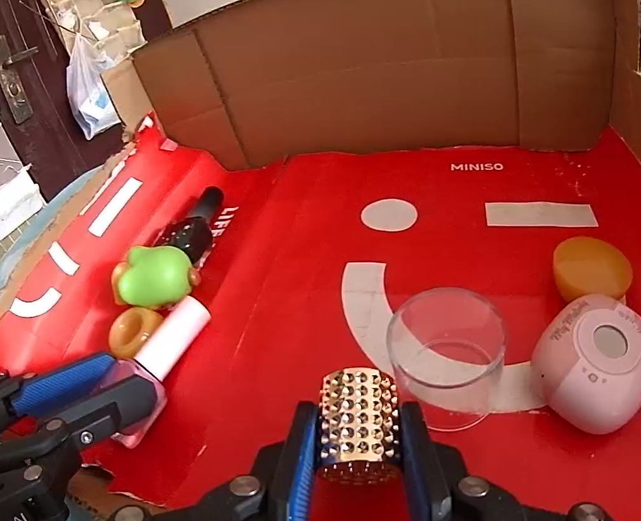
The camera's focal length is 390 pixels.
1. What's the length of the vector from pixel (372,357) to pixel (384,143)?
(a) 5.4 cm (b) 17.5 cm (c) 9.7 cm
b
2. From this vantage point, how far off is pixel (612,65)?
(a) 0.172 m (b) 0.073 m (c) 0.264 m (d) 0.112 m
a
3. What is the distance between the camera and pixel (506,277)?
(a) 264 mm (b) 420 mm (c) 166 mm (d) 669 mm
c
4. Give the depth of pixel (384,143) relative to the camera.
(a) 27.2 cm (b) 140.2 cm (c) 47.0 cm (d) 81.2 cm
a
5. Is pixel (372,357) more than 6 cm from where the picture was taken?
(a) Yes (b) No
a
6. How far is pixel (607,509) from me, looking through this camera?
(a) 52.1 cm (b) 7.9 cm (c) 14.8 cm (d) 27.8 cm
b
